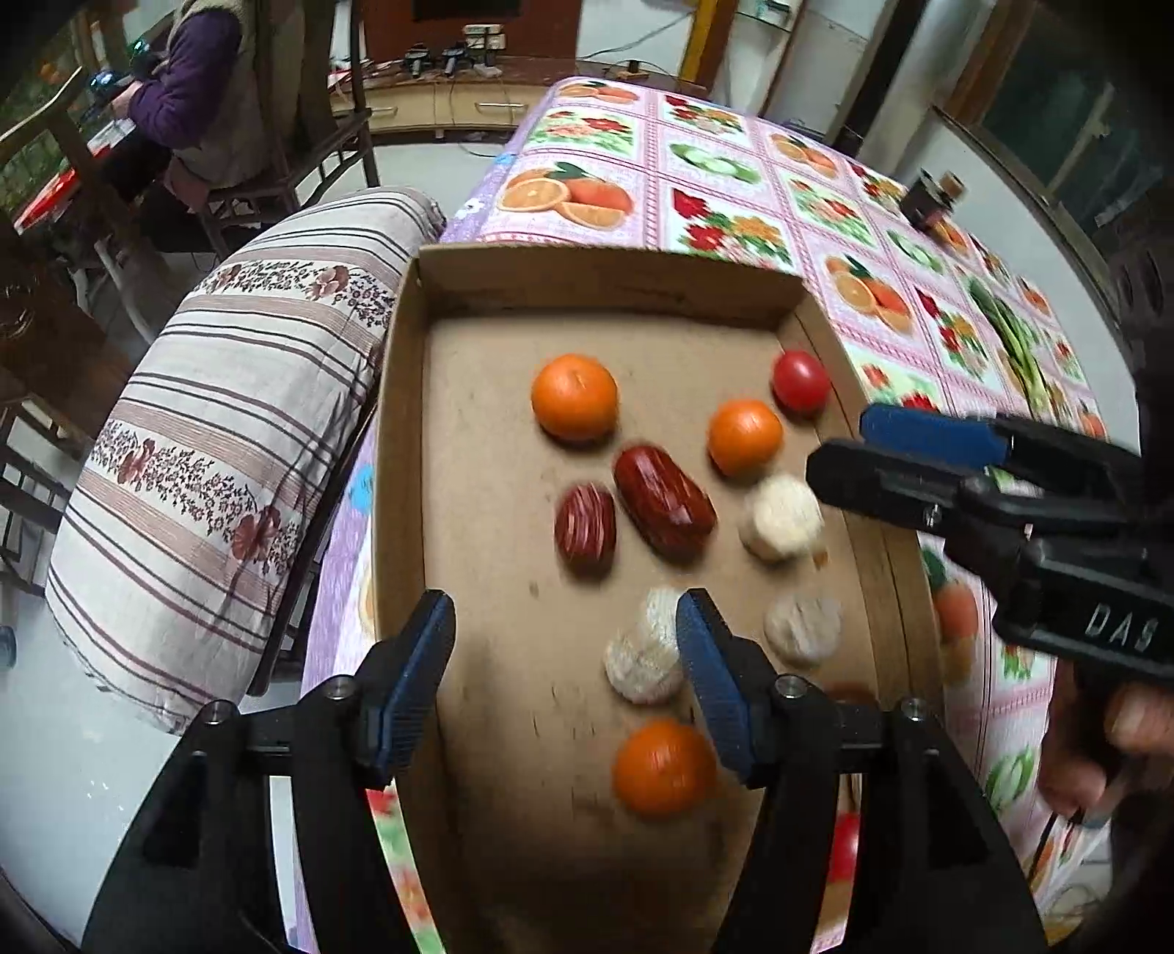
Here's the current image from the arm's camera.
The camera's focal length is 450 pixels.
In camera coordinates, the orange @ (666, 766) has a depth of 11.7 cm.
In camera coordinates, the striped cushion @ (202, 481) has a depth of 32.4 cm.
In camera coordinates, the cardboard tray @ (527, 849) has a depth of 12.2 cm.
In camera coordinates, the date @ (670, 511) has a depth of 15.2 cm.
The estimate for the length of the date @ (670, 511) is 4.5 cm.
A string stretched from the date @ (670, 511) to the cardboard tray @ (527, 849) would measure 13.4 cm.
